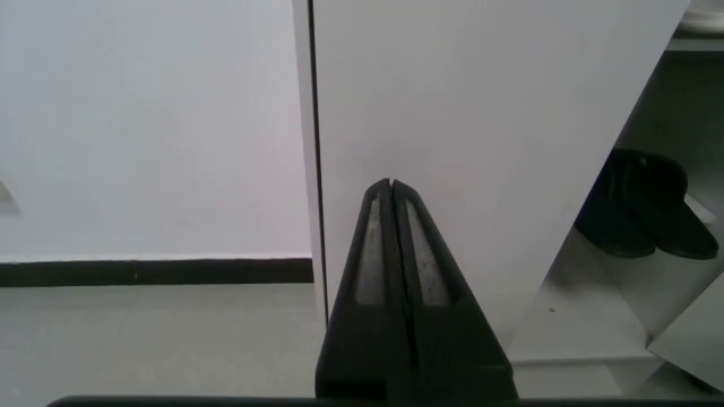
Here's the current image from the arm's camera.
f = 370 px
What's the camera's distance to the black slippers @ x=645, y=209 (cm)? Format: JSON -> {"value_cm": 46.5}
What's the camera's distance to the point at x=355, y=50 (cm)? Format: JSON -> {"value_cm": 24.9}
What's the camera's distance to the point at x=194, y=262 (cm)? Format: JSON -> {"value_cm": 77.5}
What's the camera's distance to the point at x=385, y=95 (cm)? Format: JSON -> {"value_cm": 27.1}
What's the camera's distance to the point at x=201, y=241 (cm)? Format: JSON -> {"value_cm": 75.3}
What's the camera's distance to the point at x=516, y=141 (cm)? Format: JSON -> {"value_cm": 30.6}
